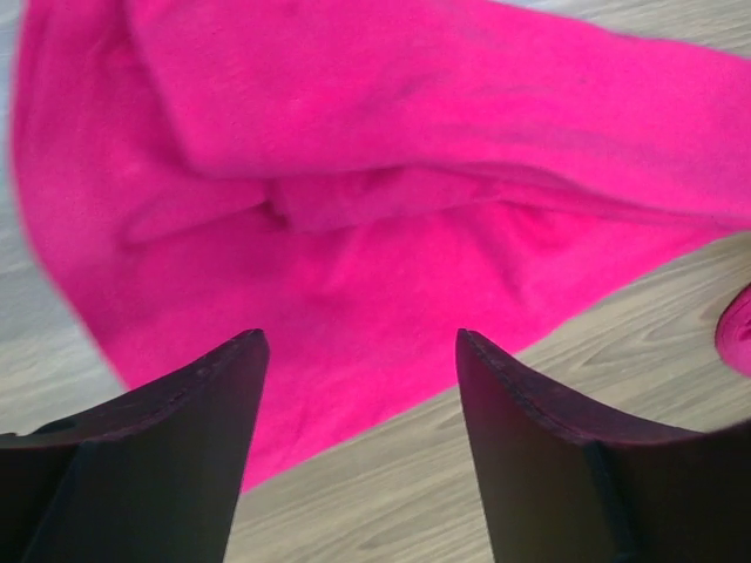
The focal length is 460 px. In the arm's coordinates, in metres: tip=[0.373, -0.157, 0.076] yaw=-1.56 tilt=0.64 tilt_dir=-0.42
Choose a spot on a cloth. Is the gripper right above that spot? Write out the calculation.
Cloth: pixel (353, 178)
Spot straight below the gripper: (326, 285)
Offset right in the image ≈ 0.010 m
Offset up in the image ≈ 0.047 m
Image right, in the arm's axes = (cos(yaw), sin(yaw)) = (cos(-1.56), sin(-1.56)) = (0.011, -1.000)
Image up, in the arm's axes = (-sin(yaw), cos(yaw)) = (1.000, 0.011)
Move = offset right × image right + offset up × image up = 0.010 × (0.011, -1.000) + 0.047 × (1.000, 0.011) = (0.047, -0.009) m
Goal = tip + move = (0.373, -0.157) + (0.047, -0.009) = (0.420, -0.166) m
Length of the move = √(0.047² + (-0.009)²) = 0.048 m
Lined up (within 0.02 m)? 0.048 ≥ 0.02, so no
